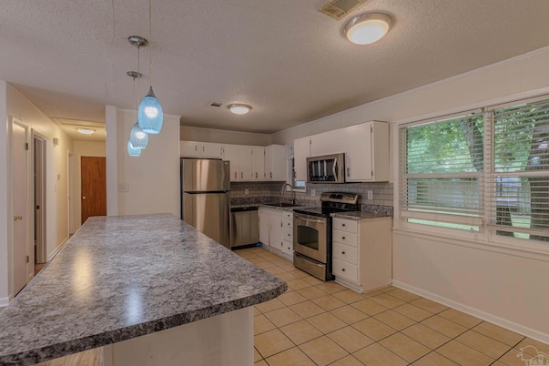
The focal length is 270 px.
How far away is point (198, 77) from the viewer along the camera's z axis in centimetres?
272

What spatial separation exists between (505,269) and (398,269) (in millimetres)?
1094

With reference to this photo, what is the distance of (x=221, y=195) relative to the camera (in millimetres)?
4544

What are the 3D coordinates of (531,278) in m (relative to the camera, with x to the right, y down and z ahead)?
(2.13, 0.79, 2.19)

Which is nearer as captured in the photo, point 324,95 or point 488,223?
point 488,223

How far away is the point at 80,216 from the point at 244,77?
640 centimetres

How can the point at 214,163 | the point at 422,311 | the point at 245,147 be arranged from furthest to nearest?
the point at 245,147 > the point at 214,163 > the point at 422,311

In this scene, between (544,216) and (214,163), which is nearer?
(544,216)

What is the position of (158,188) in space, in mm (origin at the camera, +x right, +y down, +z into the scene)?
(-1779, 90, 4114)

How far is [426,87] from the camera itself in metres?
2.93

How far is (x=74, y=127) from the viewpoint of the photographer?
5.16 meters

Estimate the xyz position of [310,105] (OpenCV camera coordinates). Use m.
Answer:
(0.51, -1.09, 3.72)

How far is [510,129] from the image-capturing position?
7.68 ft

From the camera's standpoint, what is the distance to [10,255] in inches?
117

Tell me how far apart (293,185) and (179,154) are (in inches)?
86.0

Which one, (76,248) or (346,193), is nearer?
(76,248)

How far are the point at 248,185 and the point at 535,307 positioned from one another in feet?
14.8

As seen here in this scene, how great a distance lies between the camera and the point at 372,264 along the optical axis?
124 inches

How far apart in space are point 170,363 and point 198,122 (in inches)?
169

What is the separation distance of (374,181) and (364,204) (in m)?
0.52

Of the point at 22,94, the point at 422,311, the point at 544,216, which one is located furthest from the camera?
the point at 22,94

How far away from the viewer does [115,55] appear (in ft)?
7.29

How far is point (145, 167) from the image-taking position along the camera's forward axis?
13.2 ft
